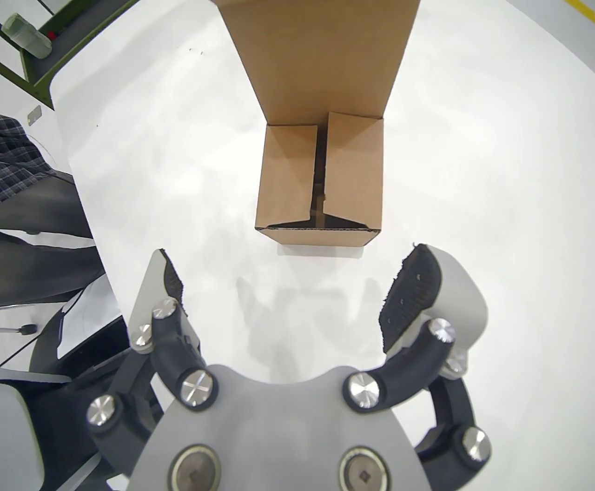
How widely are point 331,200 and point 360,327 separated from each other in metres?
0.130

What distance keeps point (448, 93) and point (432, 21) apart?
0.105 meters

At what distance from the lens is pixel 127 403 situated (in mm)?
67

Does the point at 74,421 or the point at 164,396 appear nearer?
the point at 164,396

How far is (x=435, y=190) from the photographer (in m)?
0.207

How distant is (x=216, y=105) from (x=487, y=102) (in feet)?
1.006

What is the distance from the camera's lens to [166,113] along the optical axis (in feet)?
0.960

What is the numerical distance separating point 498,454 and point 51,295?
0.844 m

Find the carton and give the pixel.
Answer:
(320, 181)

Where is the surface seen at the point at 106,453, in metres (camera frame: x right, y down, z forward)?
(-0.049, 0.059, 0.055)

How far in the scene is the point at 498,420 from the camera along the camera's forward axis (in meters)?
0.166

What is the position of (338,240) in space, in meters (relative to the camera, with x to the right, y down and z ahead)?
(0.041, 0.001, 0.178)

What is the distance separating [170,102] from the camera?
29.5 cm

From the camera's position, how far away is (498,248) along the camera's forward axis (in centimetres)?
18.8

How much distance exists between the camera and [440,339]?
0.066 meters

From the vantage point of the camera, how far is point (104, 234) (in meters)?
0.280

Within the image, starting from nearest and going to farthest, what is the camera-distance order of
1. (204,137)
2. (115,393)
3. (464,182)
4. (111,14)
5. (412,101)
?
(115,393), (464,182), (412,101), (204,137), (111,14)
